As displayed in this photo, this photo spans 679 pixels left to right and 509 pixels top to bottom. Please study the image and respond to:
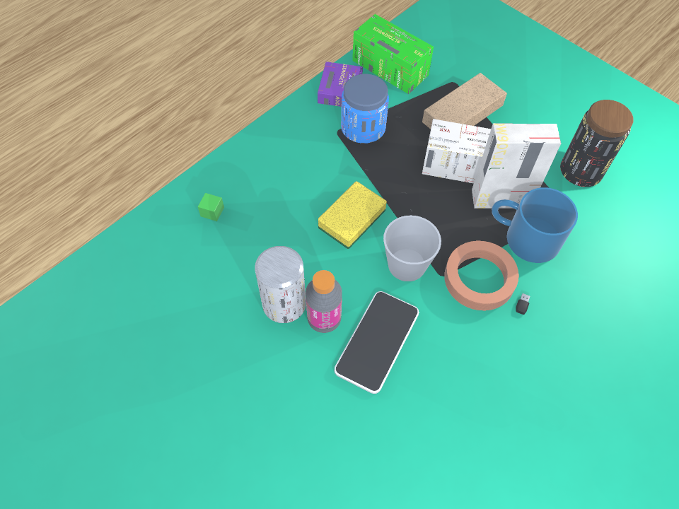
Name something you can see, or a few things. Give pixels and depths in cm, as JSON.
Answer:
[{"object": "can", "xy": [281, 283], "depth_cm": 86.8}, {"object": "jar", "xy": [596, 143], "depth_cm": 100.8}]

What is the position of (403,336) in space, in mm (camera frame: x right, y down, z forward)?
(94, 121, 955)

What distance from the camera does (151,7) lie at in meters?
2.534

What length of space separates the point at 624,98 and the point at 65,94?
1.874 meters

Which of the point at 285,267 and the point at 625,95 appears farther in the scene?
the point at 625,95

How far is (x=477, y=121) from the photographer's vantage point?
1.166 meters

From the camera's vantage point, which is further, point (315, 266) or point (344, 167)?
point (344, 167)

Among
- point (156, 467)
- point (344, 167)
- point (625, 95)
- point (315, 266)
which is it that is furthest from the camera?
point (625, 95)

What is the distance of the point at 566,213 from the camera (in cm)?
101.1

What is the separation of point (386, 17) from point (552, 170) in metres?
1.610

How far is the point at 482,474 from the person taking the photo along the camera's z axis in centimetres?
86.6

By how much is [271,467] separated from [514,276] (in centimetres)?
45.3

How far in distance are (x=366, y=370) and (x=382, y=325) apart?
0.075 metres

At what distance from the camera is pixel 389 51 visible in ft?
3.818

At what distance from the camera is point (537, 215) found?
1.060m

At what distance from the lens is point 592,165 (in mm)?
1050

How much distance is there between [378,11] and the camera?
253.7 centimetres

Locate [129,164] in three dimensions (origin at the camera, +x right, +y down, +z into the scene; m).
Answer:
(-0.695, -0.298, 2.147)
